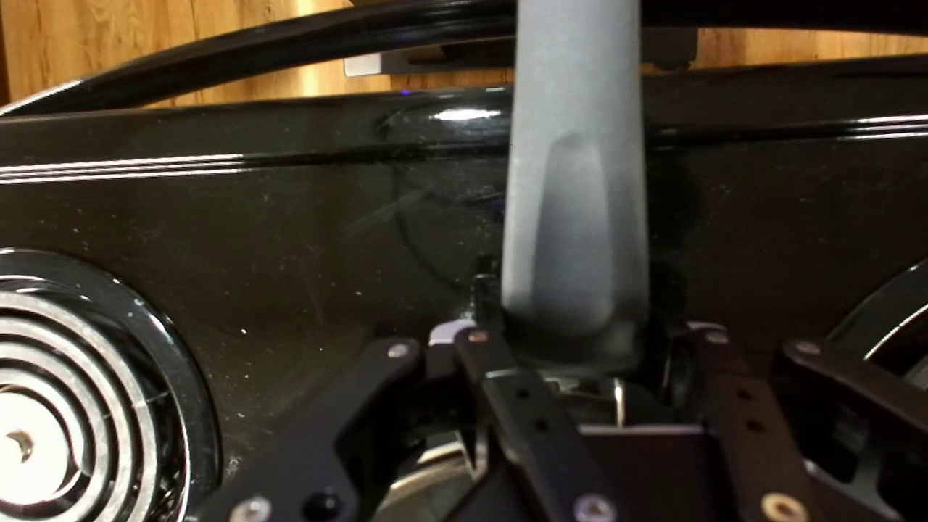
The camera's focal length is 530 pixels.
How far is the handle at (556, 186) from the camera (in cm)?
14.9
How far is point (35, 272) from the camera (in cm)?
24.5
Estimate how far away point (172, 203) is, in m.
0.23
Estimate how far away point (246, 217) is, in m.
0.23
